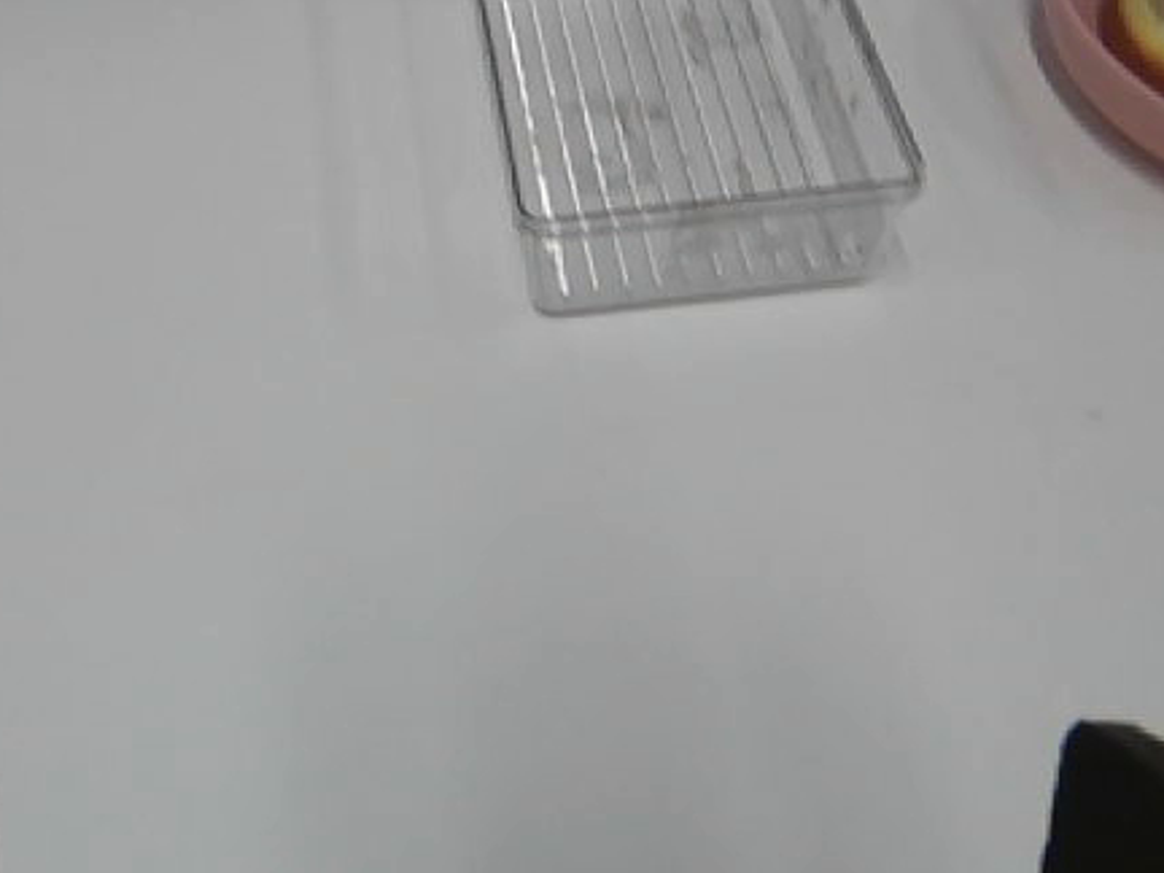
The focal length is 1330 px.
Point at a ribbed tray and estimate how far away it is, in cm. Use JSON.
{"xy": [696, 92], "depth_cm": 51.9}
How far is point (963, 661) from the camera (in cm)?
38.4
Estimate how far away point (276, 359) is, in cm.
44.8
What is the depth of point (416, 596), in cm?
39.6
